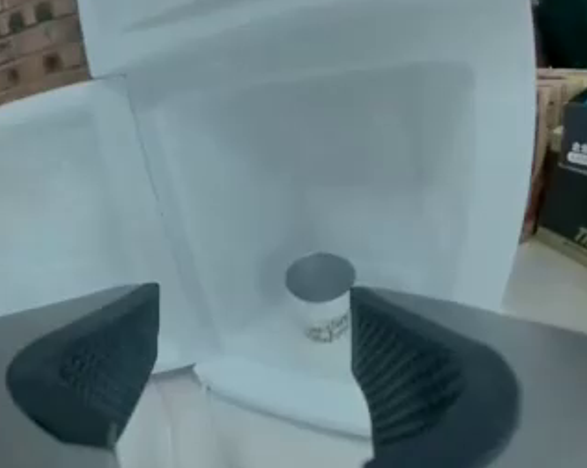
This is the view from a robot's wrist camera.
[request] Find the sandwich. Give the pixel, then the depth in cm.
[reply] I don't see a sandwich.
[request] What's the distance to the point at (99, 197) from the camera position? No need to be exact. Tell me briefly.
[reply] The point at (99, 197) appears at a camera distance of 22 centimetres.
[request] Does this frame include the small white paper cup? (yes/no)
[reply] yes
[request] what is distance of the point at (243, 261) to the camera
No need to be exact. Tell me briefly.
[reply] Looking through the camera, the point at (243, 261) is about 30 centimetres away.
